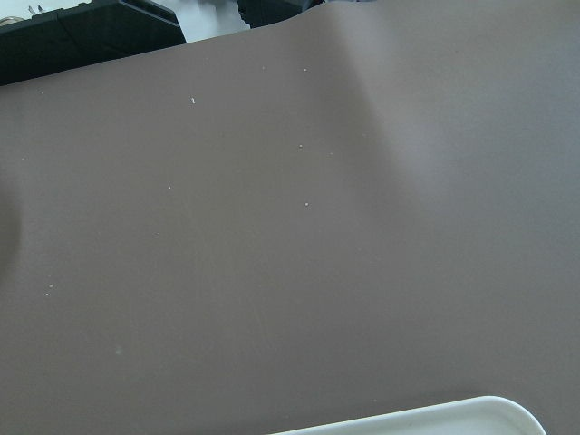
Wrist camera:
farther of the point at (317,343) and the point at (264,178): the point at (264,178)
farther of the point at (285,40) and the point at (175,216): the point at (285,40)
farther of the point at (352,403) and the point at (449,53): the point at (449,53)
